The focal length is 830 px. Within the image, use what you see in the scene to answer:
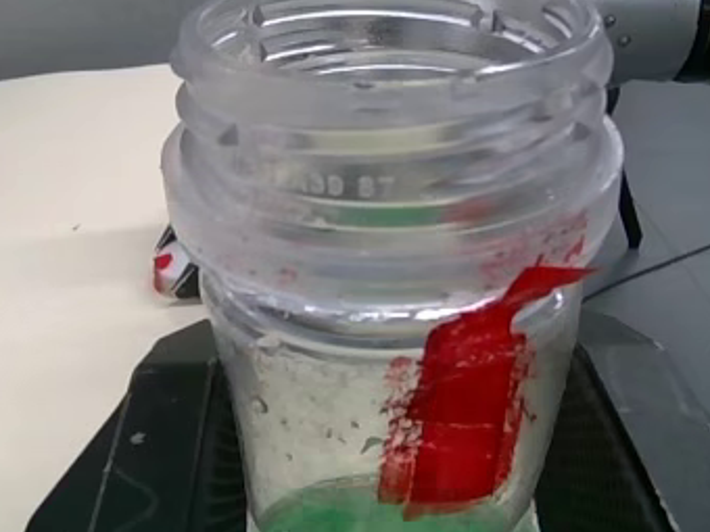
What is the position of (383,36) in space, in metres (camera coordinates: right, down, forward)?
(0.003, -0.022, 0.077)

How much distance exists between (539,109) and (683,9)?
302mm

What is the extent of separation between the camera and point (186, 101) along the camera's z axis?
2.47 inches

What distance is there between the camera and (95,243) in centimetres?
41.0

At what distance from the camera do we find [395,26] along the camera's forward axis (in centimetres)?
7.7

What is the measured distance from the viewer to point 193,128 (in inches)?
2.46

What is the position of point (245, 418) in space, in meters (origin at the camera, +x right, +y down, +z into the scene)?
(-0.010, 0.014, 0.074)

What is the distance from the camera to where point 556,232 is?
63 millimetres

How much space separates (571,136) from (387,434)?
0.092ft

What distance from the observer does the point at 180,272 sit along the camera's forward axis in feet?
1.221

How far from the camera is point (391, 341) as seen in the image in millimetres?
64

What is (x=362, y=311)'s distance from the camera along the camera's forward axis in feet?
0.204

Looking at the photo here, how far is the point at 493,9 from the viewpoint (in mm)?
75

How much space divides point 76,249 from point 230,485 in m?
0.360

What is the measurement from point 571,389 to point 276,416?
0.027 m

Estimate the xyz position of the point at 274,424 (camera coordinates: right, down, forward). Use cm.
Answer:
(-0.7, 1.4, 7.2)
